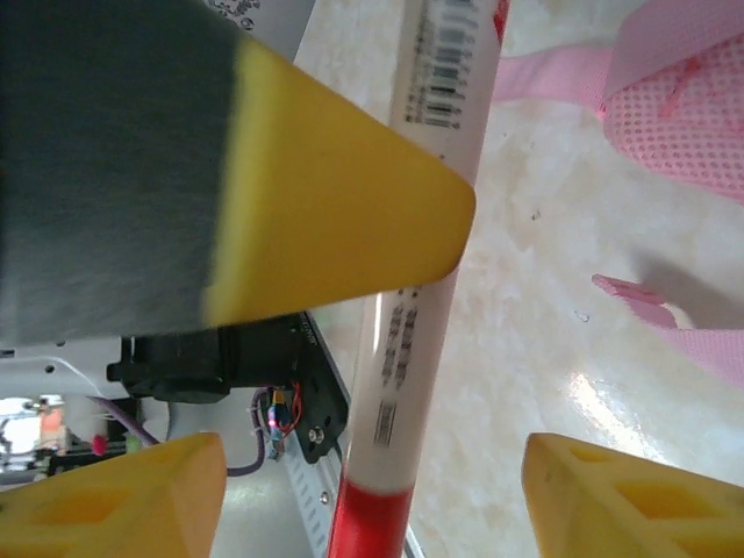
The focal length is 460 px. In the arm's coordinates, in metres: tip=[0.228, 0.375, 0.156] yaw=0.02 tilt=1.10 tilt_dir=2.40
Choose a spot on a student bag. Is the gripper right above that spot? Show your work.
Student bag: pixel (686, 104)
Where the gripper would land: (375, 456)
Offset right in the picture ≈ 0.026 m
Offset up in the picture ≈ 0.112 m
Picture right, in the arm's axes = (cos(yaw), sin(yaw)) = (cos(0.02), sin(0.02)) = (1.000, 0.020)
Picture up, in the arm's axes = (-sin(yaw), cos(yaw)) = (-0.020, 1.000)
Move = offset right · picture right + offset up · picture up = 0.026 · (1.000, 0.020) + 0.112 · (-0.020, 1.000) = (0.024, 0.113) m
Target = tip + move = (0.228, 0.375) + (0.024, 0.113) = (0.252, 0.488) m
Distance to move = √(0.024² + 0.113²) = 0.116 m
Lined up (within 0.02 m)? 0.116 ≥ 0.02, so no
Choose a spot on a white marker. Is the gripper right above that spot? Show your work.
White marker: pixel (408, 337)
Where the gripper would land: (375, 456)
Offset right in the picture ≈ 0.018 m
Offset up in the picture ≈ 0.023 m
Picture right, in the arm's axes = (cos(yaw), sin(yaw)) = (cos(0.02), sin(0.02)) = (1.000, 0.020)
Picture up, in the arm's axes = (-sin(yaw), cos(yaw)) = (-0.020, 1.000)
Move = offset right · picture right + offset up · picture up = 0.018 · (1.000, 0.020) + 0.023 · (-0.020, 1.000) = (0.018, 0.023) m
Target = tip + move = (0.228, 0.375) + (0.018, 0.023) = (0.246, 0.398) m
Distance to move = √(0.018² + 0.023²) = 0.029 m
Lined up (within 0.02 m)? 0.029 ≥ 0.02, so no
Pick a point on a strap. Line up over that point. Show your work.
Strap: pixel (663, 308)
Where the gripper would land: (375, 456)
Offset right in the picture ≈ 0.002 m
Offset up in the picture ≈ 0.042 m
Picture right, in the arm's axes = (cos(yaw), sin(yaw)) = (cos(0.02), sin(0.02)) = (1.000, 0.020)
Picture up, in the arm's axes = (-sin(yaw), cos(yaw)) = (-0.020, 1.000)
Move = offset right · picture right + offset up · picture up = 0.002 · (1.000, 0.020) + 0.042 · (-0.020, 1.000) = (0.001, 0.042) m
Target = tip + move = (0.228, 0.375) + (0.001, 0.042) = (0.229, 0.417) m
Distance to move = √(0.001² + 0.042²) = 0.042 m
Lined up before the move (within 0.02 m)? 0.042 ≥ 0.02, so no
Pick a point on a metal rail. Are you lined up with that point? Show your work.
Metal rail: pixel (320, 478)
Where the gripper would land: (375, 456)
Offset right in the picture ≈ -0.277 m
Offset up in the picture ≈ -0.063 m
Picture right, in the arm's axes = (cos(yaw), sin(yaw)) = (cos(0.02), sin(0.02)) = (1.000, 0.020)
Picture up, in the arm's axes = (-sin(yaw), cos(yaw)) = (-0.020, 1.000)
Move = offset right · picture right + offset up · picture up = -0.277 · (1.000, 0.020) + (-0.063) · (-0.020, 1.000) = (-0.276, -0.069) m
Target = tip + move = (0.228, 0.375) + (-0.276, -0.069) = (-0.048, 0.306) m
Distance to move = √((-0.276)² + (-0.069)²) = 0.284 m
Lined up (within 0.02 m)? 0.284 ≥ 0.02, so no
